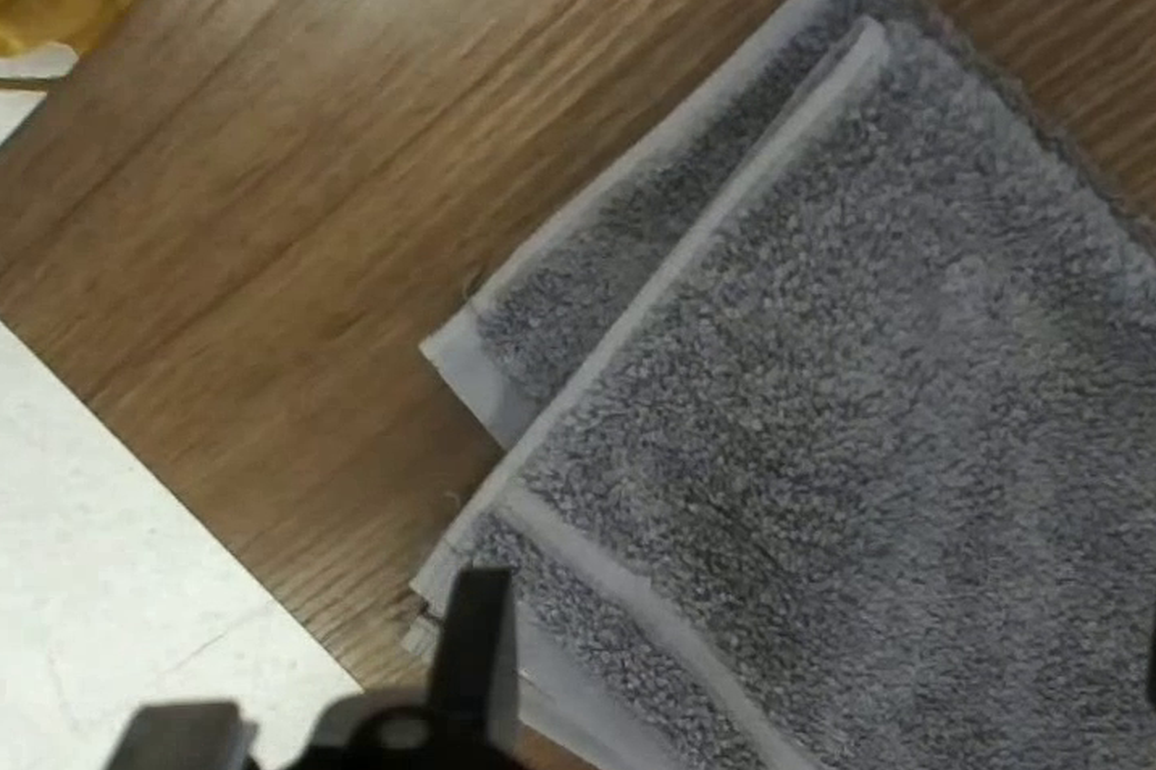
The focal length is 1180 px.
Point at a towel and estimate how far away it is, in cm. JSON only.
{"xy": [874, 460], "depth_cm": 24.9}
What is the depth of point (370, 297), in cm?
27.8
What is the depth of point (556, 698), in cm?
28.9
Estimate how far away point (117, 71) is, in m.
0.264
